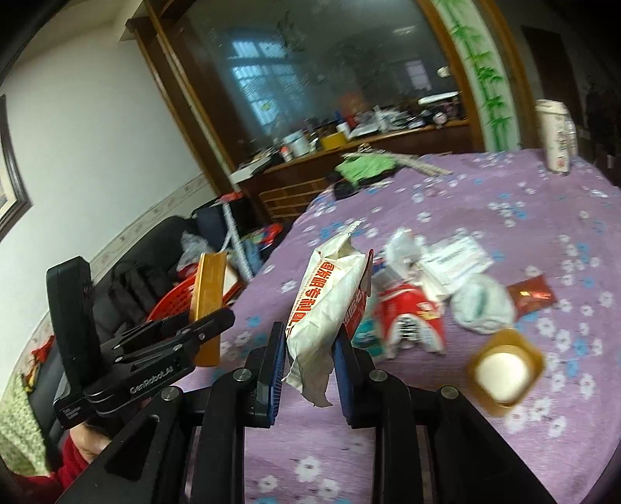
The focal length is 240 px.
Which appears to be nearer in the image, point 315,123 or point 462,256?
point 462,256

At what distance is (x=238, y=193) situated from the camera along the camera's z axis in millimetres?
1300

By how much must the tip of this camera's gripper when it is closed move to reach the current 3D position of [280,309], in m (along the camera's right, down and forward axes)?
(-0.040, 0.027, 0.226)

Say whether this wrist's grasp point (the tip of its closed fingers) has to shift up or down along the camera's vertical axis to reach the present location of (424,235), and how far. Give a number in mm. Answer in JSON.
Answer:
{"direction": "up", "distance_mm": 88}

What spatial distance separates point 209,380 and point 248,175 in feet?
3.436

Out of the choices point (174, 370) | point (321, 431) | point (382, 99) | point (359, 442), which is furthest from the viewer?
point (382, 99)

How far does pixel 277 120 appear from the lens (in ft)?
3.539

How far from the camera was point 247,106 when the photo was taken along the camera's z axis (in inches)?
43.52

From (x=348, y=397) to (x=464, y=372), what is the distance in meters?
0.172

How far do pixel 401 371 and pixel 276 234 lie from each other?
100.2cm

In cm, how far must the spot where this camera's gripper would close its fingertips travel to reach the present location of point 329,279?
3.2

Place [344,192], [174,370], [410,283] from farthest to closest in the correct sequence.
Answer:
[344,192], [410,283], [174,370]

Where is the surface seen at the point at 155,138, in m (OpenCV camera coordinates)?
(-1.060, -0.907, 1.245)

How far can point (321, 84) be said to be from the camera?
0.839 metres

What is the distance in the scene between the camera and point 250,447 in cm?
19.2

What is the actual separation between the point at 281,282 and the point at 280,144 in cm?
101.7

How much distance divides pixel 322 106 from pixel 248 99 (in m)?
0.473

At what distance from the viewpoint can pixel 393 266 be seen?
24.2cm

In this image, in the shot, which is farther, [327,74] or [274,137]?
[274,137]

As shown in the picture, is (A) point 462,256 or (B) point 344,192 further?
(B) point 344,192

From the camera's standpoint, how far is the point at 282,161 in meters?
1.068

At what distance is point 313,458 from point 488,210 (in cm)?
44.9

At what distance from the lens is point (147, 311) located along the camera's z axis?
2.681ft

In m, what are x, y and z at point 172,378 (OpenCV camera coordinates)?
(-0.085, 0.071, 0.122)

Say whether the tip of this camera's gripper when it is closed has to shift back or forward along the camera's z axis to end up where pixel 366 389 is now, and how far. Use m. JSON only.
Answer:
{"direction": "back", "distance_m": 0.056}

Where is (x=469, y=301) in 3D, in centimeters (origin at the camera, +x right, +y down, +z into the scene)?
(15.3, 3.2, 18.5)

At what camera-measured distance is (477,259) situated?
0.233m
